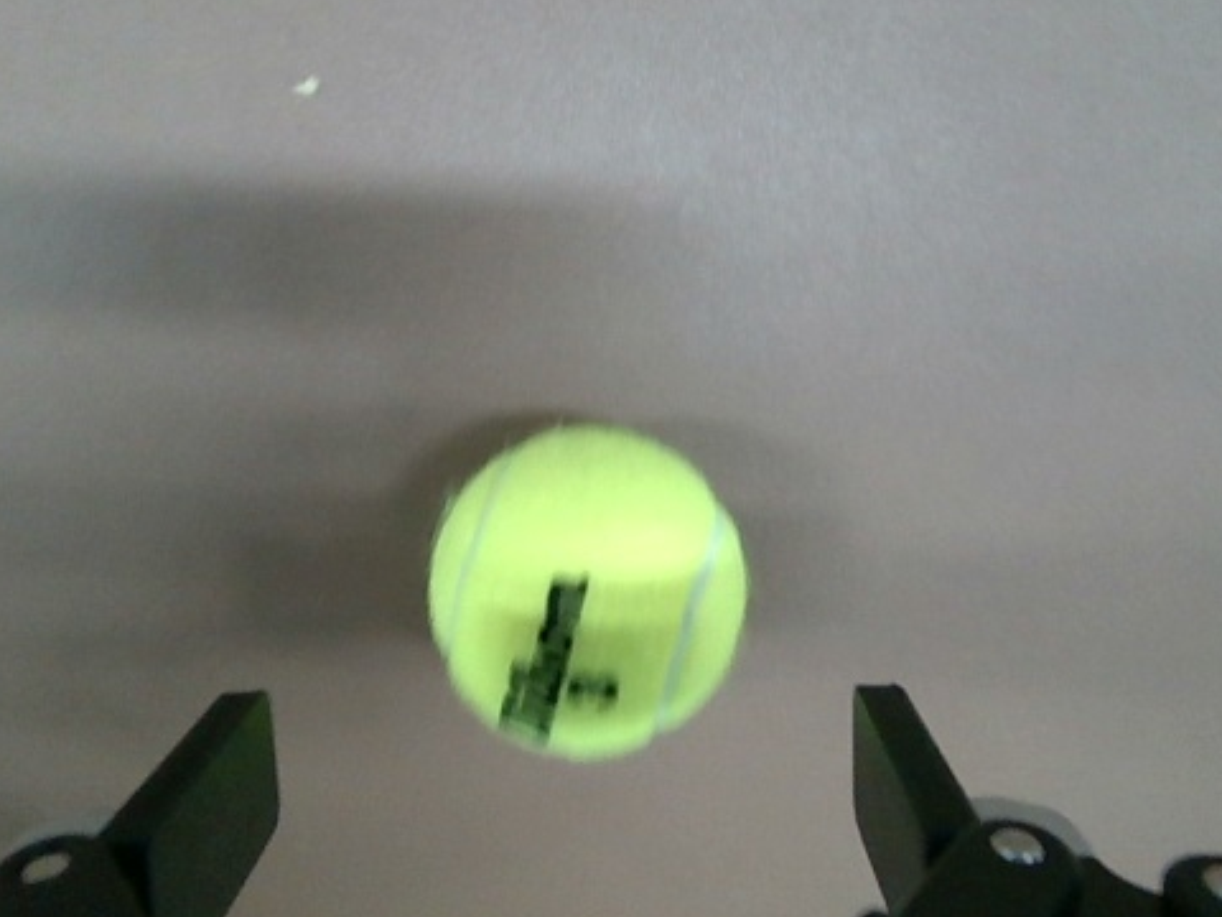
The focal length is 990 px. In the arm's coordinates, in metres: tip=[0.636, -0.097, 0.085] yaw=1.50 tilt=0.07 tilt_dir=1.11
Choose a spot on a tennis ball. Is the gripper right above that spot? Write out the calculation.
Tennis ball: at (586, 602)
Spot straight below the gripper: (563, 640)
Offset right in the picture ≈ 0.005 m
Offset up in the picture ≈ 0.007 m
Picture right, in the arm's axes = (cos(yaw), sin(yaw)) = (cos(1.50), sin(1.50)) = (0.071, 0.997)
Picture up, in the arm's axes = (-sin(yaw), cos(yaw)) = (-0.997, 0.071)
Move = offset right · picture right + offset up · picture up = 0.005 · (0.071, 0.997) + 0.007 · (-0.997, 0.071) = (-0.007, 0.005) m
New position = tip + move = (0.636, -0.097) + (-0.007, 0.005) = (0.629, -0.092) m
Length of the move = √((-0.007)² + 0.005²) = 0.009 m
Lined up (within 0.02 m)? 0.009 < 0.02, so yes
